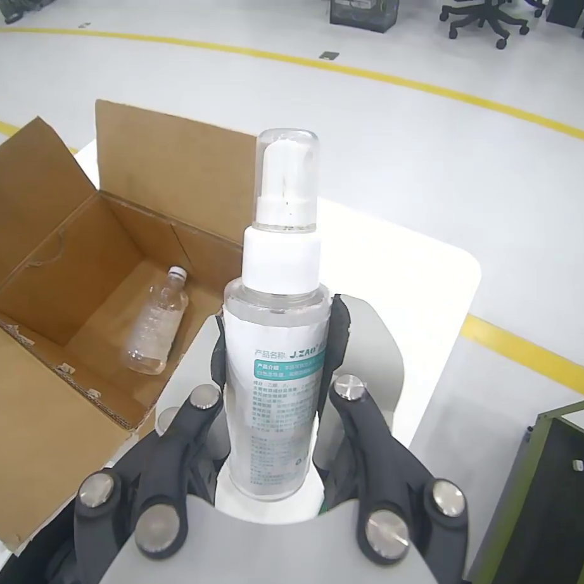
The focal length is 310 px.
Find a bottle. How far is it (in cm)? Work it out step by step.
Pixel: (278, 307)
Edge pixels: (223, 314), (329, 314)
Apparent span = 329 - 223 = 106 px
Actual span: about 3.4 cm
Depth = focal length * actual span / apparent span = 310 * 3.4 / 106 = 9.9 cm
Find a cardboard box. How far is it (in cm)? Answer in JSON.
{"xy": [61, 261], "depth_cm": 45.3}
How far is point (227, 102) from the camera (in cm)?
189.7
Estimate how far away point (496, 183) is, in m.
1.380
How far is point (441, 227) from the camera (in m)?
1.299
